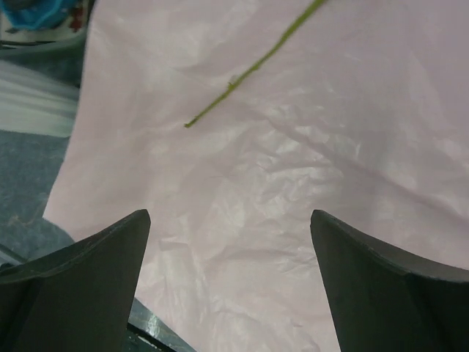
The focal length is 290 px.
Figure out whether the stem lies left or right of the hand. Answer: right
Given the gripper's current pointing direction, how far ahead of the fingertips is the stem (mm)? Answer: 217
How far does the paper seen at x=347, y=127 sit from the gripper fingertips (mm)? Answer: 175
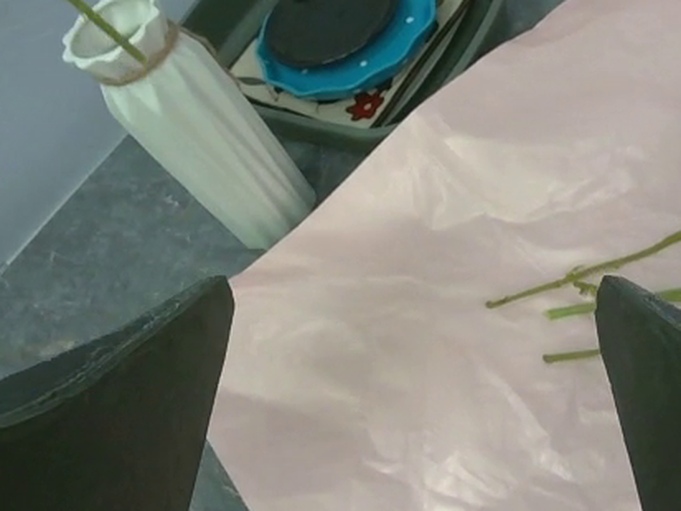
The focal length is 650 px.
Figure out whether the stem seen at x=549, y=358 lies left or right of the hand. Answer: right
Given the gripper's current pointing direction, how far ahead of the fingertips is the stem seen at x=549, y=358 (mm)? Answer: 132
How far does the paper seen at x=403, y=445 sit from the gripper fingertips (mm)? Answer: 341
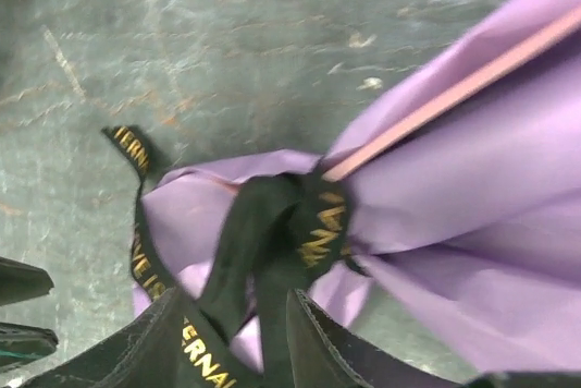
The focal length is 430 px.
Figure out whether the black ribbon seen at x=282, y=239 lies left or right of the hand. Answer: right
Given the gripper's current pointing direction, how far ahead of the fingertips is the black ribbon seen at x=282, y=239 (mm)? Answer: 30
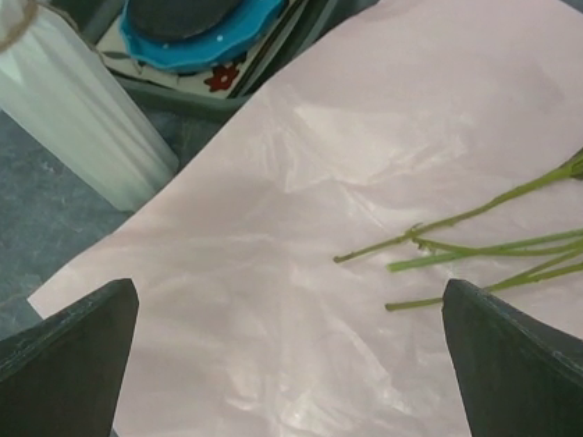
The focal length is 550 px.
Given the gripper's current pointing direction, how far ahead of the fingertips is the paper seen at x=292, y=415 (mm)? Answer: 74
